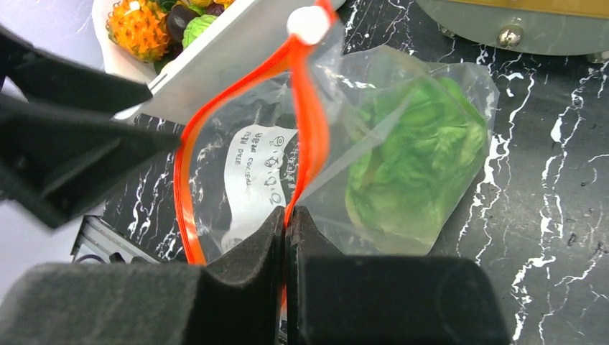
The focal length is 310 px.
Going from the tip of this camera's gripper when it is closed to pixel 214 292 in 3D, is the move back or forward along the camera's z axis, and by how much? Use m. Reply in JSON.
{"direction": "back", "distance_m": 0.106}

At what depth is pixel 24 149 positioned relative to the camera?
0.153 m

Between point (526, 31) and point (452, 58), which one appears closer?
point (526, 31)

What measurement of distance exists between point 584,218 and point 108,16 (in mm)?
769

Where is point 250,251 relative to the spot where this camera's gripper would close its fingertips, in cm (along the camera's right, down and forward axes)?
(-0.8, 0.5, -5.8)

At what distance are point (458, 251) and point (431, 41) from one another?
272 millimetres

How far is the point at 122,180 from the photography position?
0.616 feet

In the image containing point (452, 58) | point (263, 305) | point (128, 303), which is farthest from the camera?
point (452, 58)

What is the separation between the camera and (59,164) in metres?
0.165

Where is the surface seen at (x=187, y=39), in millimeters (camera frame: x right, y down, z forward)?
(-179, -207, 471)

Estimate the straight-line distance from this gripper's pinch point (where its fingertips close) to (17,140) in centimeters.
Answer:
13.6

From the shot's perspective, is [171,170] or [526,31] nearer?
[526,31]

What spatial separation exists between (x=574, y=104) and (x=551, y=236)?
14.2cm

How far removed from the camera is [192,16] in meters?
0.521

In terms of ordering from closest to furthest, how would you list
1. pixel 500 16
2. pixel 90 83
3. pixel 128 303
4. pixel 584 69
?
1. pixel 128 303
2. pixel 90 83
3. pixel 500 16
4. pixel 584 69

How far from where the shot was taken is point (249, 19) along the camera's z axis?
1.347 feet

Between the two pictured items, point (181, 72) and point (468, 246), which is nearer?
point (468, 246)

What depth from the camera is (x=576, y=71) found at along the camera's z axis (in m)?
0.331

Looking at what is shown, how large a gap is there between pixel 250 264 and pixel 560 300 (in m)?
0.357

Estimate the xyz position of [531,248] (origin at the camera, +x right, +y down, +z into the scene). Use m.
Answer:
(0.235, 0.075, 0.320)

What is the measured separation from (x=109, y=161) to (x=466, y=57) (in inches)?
15.87

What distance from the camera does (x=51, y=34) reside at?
0.574 metres

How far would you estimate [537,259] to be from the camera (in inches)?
12.42

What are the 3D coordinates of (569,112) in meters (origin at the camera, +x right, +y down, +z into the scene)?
(0.281, -0.067, 0.327)

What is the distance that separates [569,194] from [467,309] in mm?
380

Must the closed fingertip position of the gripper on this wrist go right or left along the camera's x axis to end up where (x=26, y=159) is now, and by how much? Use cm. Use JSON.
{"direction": "left", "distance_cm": 13.2}

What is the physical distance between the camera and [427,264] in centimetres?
3.4
